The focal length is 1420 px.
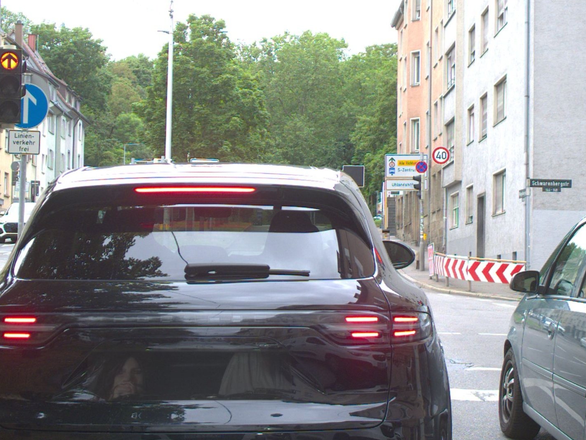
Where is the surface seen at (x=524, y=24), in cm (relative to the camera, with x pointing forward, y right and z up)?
(3985, 650, 543)

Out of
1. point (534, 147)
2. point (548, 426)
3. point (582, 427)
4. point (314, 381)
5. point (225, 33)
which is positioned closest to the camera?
point (314, 381)

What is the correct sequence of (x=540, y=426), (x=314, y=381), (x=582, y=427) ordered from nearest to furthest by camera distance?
(x=314, y=381) → (x=582, y=427) → (x=540, y=426)

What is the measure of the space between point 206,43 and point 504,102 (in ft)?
68.4

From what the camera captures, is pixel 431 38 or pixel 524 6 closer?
pixel 524 6

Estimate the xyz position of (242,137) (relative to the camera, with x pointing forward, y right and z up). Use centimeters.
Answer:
(6109, -219, 353)

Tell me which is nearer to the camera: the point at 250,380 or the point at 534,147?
the point at 250,380

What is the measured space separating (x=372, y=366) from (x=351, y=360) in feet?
0.31

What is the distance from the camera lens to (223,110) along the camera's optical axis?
61223 millimetres

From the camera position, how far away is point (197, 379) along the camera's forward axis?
16.1ft

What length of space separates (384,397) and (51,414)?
3.85ft

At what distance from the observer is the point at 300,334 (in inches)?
194

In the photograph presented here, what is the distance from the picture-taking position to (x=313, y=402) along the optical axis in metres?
4.86

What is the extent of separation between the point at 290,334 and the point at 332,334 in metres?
0.15

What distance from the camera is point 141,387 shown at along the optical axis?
15.9ft

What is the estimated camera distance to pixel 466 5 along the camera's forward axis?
52959mm

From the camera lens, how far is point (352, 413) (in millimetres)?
4960

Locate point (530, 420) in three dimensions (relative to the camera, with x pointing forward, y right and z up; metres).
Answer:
(9.13, 1.52, -1.27)

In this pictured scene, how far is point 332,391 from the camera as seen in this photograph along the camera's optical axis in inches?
192

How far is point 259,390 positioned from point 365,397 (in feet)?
1.21

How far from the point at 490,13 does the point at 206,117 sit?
695 inches

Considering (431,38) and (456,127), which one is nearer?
(456,127)

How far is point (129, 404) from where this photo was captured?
4829 millimetres
